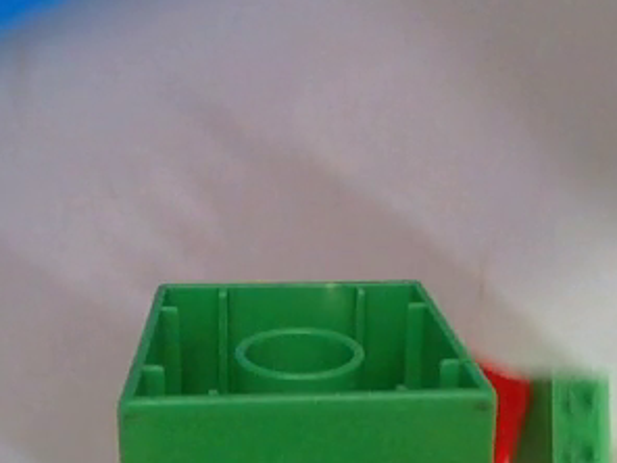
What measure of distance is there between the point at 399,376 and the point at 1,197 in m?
0.18

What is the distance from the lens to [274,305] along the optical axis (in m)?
0.10

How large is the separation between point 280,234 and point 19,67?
98 millimetres

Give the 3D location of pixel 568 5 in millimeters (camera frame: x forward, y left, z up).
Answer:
(305, -97, 84)

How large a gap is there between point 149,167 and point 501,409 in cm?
13.5

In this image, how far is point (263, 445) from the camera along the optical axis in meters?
0.07

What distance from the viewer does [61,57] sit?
25.8 centimetres

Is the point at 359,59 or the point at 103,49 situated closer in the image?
the point at 103,49

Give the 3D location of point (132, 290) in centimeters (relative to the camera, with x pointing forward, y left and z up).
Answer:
(25.3, 5.5, -1.8)

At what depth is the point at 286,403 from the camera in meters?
0.07

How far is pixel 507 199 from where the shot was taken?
0.29 meters

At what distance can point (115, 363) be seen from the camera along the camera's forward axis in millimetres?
248

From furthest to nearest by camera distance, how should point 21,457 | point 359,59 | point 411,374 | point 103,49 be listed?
point 359,59 > point 103,49 > point 21,457 > point 411,374

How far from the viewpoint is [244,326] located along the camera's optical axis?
0.329ft

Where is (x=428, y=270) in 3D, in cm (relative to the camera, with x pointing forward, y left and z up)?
(27.6, -4.0, -1.3)

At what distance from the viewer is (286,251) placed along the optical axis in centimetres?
26.6

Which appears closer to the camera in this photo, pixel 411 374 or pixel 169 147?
pixel 411 374

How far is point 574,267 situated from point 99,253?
162 mm

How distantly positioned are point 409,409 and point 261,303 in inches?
1.36

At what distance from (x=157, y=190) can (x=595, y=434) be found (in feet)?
0.51

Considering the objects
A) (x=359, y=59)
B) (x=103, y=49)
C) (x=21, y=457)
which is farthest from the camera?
(x=359, y=59)

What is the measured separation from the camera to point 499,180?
0.29 metres
